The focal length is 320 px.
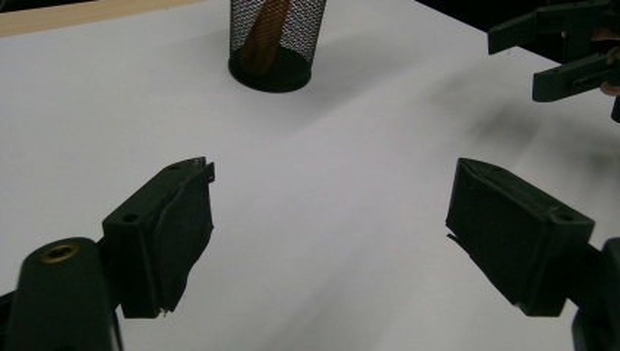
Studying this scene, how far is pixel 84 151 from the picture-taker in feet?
0.70

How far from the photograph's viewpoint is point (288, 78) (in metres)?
0.29

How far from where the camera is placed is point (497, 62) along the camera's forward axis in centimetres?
43.7

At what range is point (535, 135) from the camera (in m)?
0.33

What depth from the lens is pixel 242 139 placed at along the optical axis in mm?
247

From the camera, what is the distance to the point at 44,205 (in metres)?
0.18

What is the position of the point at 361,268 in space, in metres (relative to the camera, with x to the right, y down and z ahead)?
(0.031, 0.056, 0.192)

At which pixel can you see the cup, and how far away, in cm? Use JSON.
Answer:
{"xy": [275, 37], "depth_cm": 25.9}

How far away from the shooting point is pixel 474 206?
0.09 m

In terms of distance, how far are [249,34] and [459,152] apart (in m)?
0.21

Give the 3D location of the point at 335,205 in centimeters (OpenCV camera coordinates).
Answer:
(1.8, 2.1, 22.0)

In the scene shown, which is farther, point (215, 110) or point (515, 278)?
point (215, 110)

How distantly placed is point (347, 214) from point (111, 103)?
20.2 cm

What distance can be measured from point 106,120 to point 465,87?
14.48 inches

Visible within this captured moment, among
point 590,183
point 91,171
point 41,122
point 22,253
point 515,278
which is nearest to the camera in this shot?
point 515,278

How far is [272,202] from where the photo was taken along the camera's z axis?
0.21m

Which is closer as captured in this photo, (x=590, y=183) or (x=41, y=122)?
(x=41, y=122)

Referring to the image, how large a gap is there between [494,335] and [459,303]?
23mm
